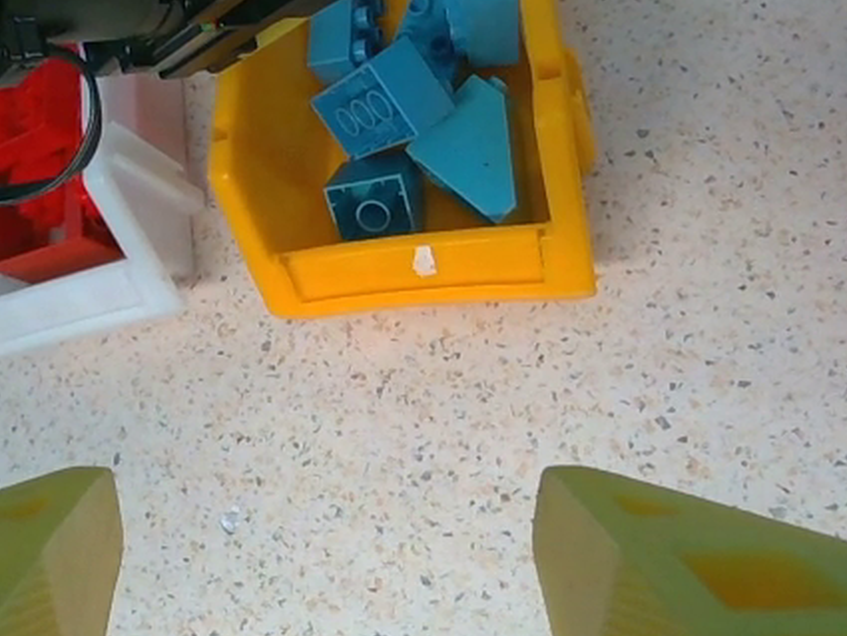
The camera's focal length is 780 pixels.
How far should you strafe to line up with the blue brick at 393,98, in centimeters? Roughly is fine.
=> 3 centimeters to the right to line up with the blue brick at 393,98.
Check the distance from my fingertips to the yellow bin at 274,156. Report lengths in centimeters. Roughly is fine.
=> I'd put it at 22 centimeters.
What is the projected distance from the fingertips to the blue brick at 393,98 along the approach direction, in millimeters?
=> The blue brick at 393,98 is 202 millimeters ahead.
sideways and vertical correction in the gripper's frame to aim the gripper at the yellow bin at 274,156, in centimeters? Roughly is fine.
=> To center the yellow bin at 274,156 on the tool axis, the gripper moves 2 centimeters to the left and 4 centimeters down.
